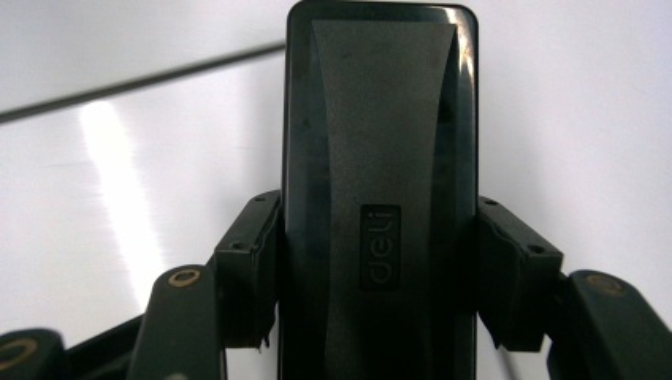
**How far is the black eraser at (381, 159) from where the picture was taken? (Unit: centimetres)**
7.7 centimetres.

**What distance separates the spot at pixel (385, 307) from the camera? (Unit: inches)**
3.0 inches.

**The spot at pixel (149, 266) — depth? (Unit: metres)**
0.104 metres.

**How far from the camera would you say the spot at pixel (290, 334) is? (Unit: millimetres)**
77 millimetres.

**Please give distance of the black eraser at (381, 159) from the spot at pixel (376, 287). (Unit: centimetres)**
2.8 centimetres.

